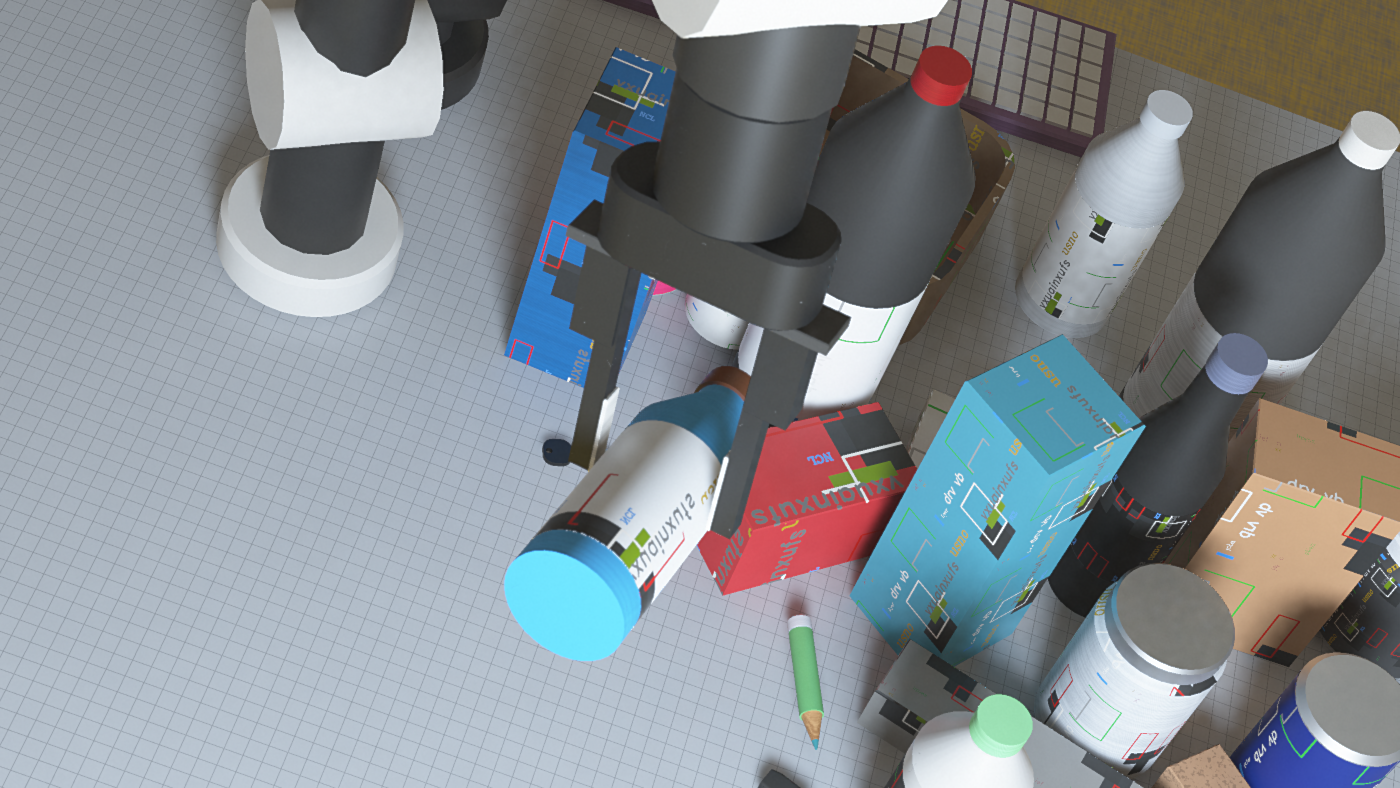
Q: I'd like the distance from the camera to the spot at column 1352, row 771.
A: 1.43 m
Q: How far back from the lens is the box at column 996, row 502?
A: 1.40 m
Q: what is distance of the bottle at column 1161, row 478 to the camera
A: 1.47 m
